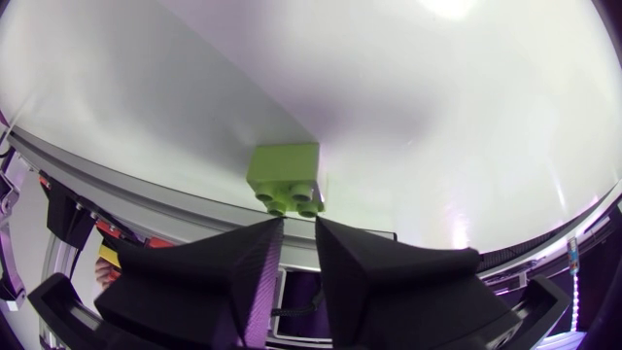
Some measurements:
Compute the depth of the green brick at (x=285, y=175) in camera coordinates. (in mm) Digits only.
Answer: 94
Which of the spot at pixel (x=227, y=148) and the spot at pixel (x=343, y=85) is the camera farther from?
Answer: spot at pixel (x=227, y=148)
What's the spatial distance between the green brick at (x=285, y=175) and the spot at pixel (x=184, y=207) (mm)? Digits only.
Answer: 113
I'd like to know how much farther the spot at pixel (x=431, y=192) is than the spot at pixel (x=401, y=87) from where the camera is. (in mm) Digits only.
Answer: 53
Quick one: depth of the spot at pixel (x=296, y=217) (mm)? Digits only.
Answer: 168
please estimate depth for the spot at pixel (x=184, y=207)
(in mm) Digits only.
Answer: 158
